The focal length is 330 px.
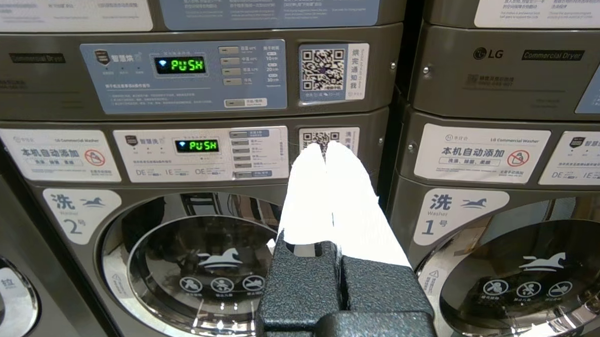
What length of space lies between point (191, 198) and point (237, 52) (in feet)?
0.962

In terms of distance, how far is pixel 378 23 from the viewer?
0.452m

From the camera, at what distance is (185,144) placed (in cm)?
53.8

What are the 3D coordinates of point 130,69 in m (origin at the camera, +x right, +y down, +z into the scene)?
(-0.240, -0.140, 0.461)

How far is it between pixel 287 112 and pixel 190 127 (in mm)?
156

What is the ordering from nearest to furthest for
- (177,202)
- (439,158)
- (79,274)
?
(439,158)
(177,202)
(79,274)

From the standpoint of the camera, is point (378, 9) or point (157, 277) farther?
point (157, 277)

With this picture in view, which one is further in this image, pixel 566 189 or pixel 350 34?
pixel 566 189

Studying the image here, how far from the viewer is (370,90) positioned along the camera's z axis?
50.7cm

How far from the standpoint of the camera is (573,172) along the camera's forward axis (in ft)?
1.806

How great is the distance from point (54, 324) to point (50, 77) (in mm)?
745

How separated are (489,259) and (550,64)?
1.407 feet

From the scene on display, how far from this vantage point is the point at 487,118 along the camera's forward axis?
50.9cm

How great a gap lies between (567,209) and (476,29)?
1.346 feet

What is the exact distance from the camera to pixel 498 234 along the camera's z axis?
653mm

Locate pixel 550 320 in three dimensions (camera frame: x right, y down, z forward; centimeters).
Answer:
(62.5, 38.1, 82.3)

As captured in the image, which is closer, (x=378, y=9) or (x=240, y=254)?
(x=378, y=9)

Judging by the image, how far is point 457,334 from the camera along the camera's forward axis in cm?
83.9

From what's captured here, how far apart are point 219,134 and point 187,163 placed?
83mm

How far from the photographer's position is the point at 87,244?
0.679 metres

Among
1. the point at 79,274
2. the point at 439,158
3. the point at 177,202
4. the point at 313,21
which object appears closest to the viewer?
the point at 313,21

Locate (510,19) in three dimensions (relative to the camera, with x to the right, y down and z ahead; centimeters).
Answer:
(27.1, -19.3, 42.3)

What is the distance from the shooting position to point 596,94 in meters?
0.470
